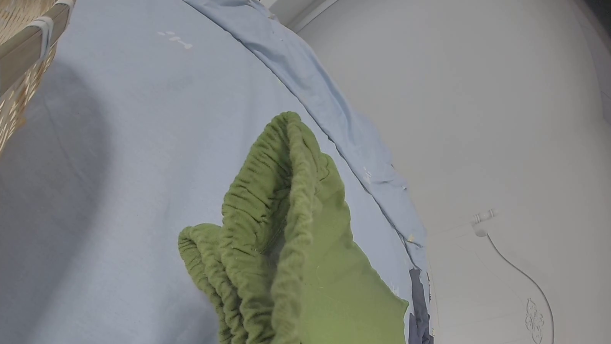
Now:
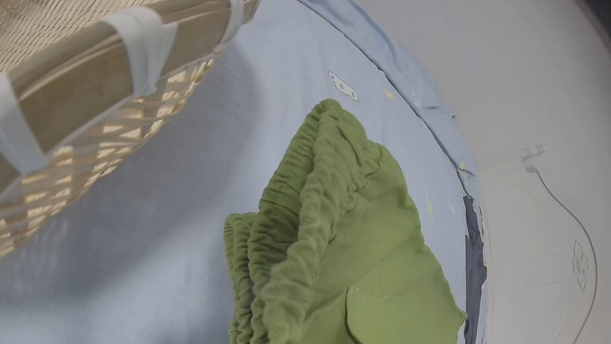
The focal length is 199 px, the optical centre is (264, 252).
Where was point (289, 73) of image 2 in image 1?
[174, 154]
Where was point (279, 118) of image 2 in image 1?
[120, 238]
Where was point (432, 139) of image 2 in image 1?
[380, 216]
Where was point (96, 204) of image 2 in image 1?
moved
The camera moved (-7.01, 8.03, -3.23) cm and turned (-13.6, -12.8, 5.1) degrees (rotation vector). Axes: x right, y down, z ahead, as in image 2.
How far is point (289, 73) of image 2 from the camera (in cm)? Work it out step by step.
Same point in image 1: (174, 154)
Lens distortion: too large to triangulate
Depth ≈ 15.6 cm
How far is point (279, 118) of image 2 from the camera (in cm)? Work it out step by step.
Same point in image 1: (120, 238)
Lens distortion: too large to triangulate
Depth ≈ 13.9 cm
